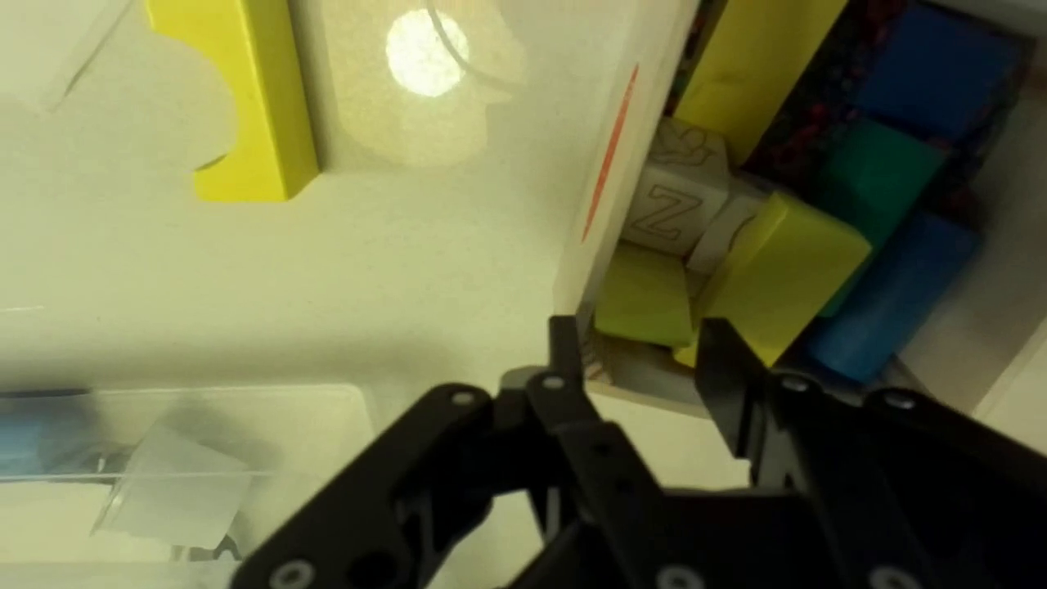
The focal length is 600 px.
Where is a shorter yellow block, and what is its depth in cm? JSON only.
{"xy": [646, 295], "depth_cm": 18.1}
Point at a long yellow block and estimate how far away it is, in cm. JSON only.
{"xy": [757, 73], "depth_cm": 17.4}
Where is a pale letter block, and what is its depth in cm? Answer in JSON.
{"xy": [679, 196], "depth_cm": 17.3}
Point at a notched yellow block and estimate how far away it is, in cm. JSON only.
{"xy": [274, 105], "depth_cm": 18.3}
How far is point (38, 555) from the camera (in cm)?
30.6
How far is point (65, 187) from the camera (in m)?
0.23
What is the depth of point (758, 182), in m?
0.18
